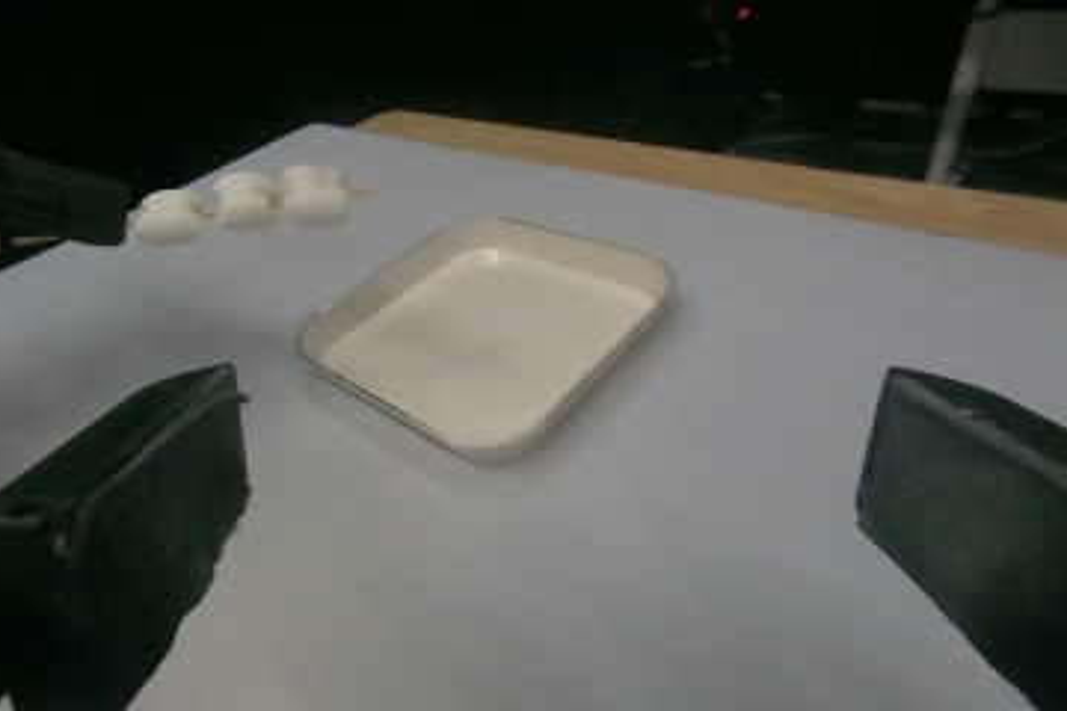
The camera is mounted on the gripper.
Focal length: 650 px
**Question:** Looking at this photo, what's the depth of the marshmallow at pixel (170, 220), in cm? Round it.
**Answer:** Approximately 24 cm.

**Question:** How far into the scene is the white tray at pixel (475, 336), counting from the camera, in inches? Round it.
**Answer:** Approximately 13 in.

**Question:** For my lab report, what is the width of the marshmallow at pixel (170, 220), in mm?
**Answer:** Approximately 23 mm.

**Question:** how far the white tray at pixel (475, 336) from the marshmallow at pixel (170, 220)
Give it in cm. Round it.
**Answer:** Approximately 15 cm.

